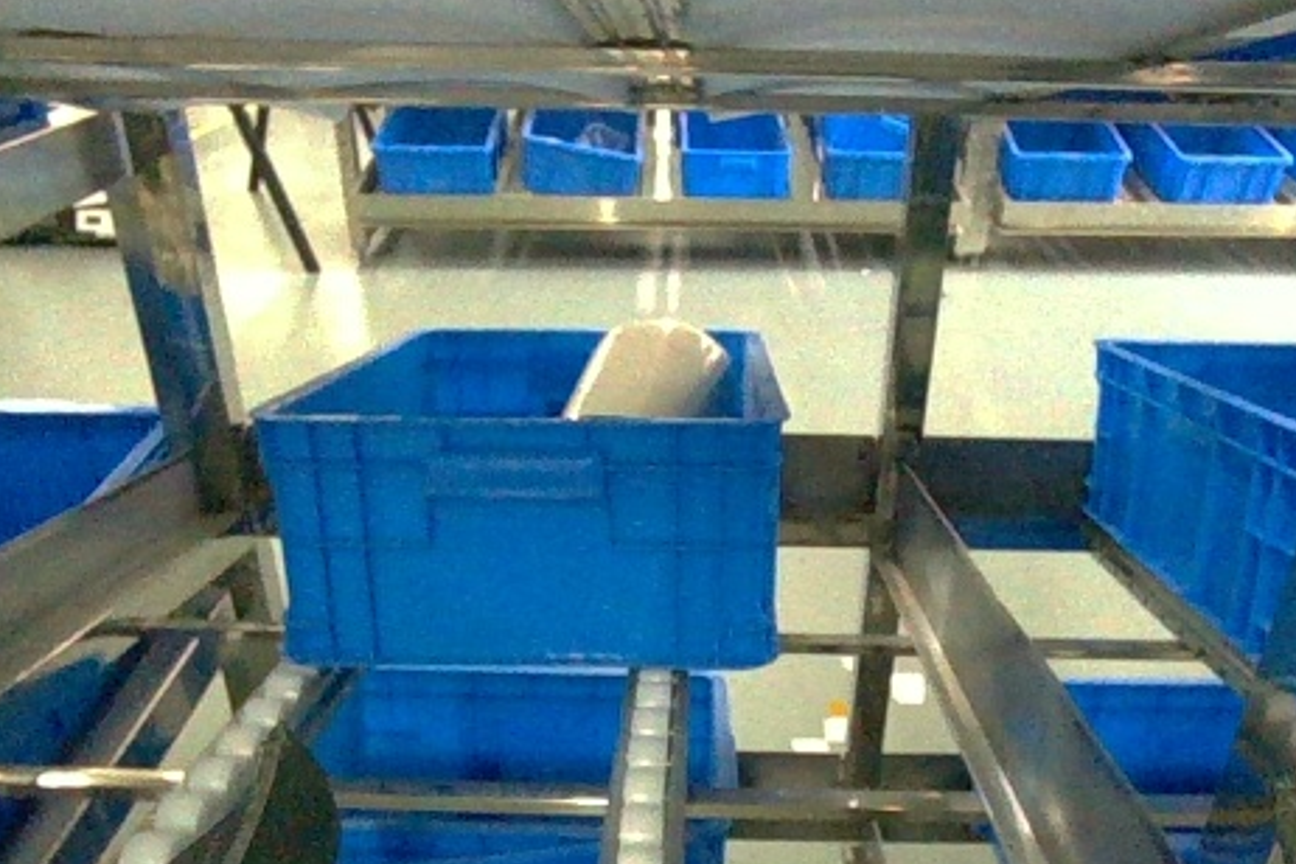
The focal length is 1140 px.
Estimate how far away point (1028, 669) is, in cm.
65.1
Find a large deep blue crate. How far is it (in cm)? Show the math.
Pixel: (461, 525)
Opposite edges: (276, 499), (778, 499)
Span in the image = 778 - 276 = 502 px
Real span ≈ 30.2 cm
Distance = focal length · real span / span in the image = 1140 · 30.2 / 502 = 68.6 cm
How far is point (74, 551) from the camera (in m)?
0.86
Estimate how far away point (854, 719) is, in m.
1.24
